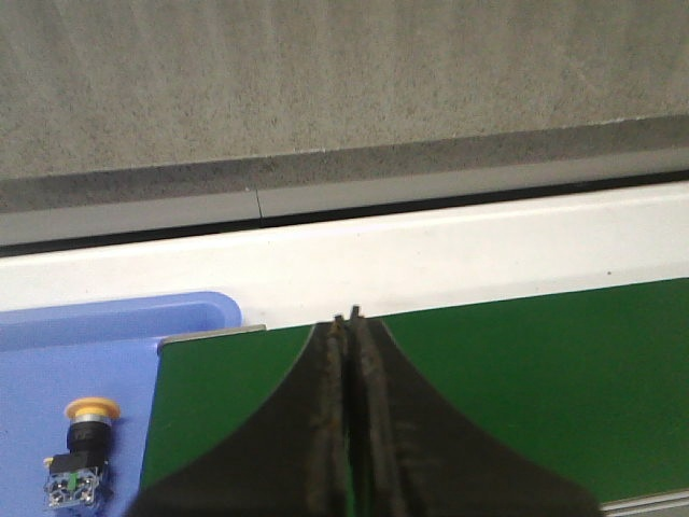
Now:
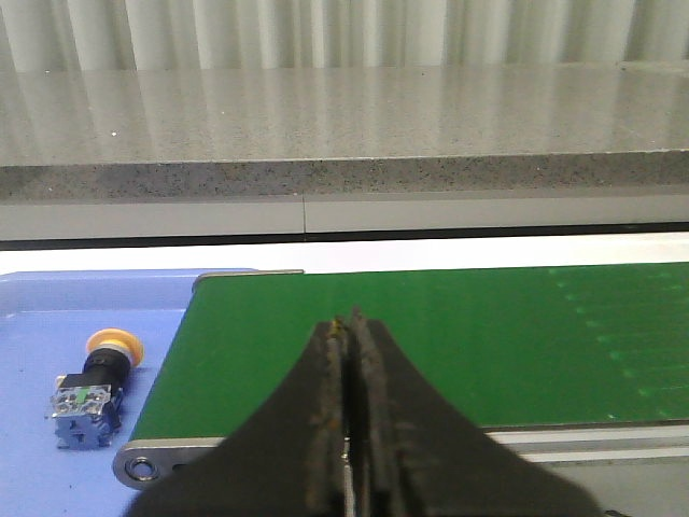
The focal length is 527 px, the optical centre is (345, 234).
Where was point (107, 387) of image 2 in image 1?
[94, 469]
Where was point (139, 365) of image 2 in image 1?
[119, 418]
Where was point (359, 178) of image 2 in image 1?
[311, 169]
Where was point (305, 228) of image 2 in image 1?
[261, 213]
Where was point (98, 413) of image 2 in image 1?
[91, 498]
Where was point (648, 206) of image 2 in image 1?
[599, 167]
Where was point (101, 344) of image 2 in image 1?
[79, 414]
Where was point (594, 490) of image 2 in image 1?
out of view
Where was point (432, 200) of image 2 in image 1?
[387, 181]
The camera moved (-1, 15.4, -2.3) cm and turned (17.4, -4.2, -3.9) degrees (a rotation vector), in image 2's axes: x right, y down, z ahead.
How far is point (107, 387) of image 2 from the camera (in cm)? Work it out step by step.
In image 1: (94, 469)
Lens distortion: small
Without the rotation = (94, 469) rotated by (-17.4, 4.2, 3.9) degrees = (71, 663)
Shift in y = 663 - 387 = 276 px
Pixels from centre = 663 - 234 = 429 px
Depth = (focal length * move down - pixels from centre * move ahead) / shift = (527 * 15.4 - 429 * (-2.3)) / 276 = (8115.8 - (-986.7)) / 276 = 9102.5 / 276 = 33.0 cm
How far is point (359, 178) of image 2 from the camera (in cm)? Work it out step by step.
In image 1: (311, 169)
Lens distortion: small
Without the rotation = (311, 169) rotated by (-17.4, 4.2, 3.9) degrees = (349, 329)
Shift in y = 329 - 178 = 151 px
Pixels from centre = 329 - 234 = 95 px
Depth = (focal length * move down - pixels from centre * move ahead) / shift = (527 * 15.4 - 95 * (-2.3)) / 151 = (8115.8 - (-218.5)) / 151 = 8334.3 / 151 = 55.2 cm
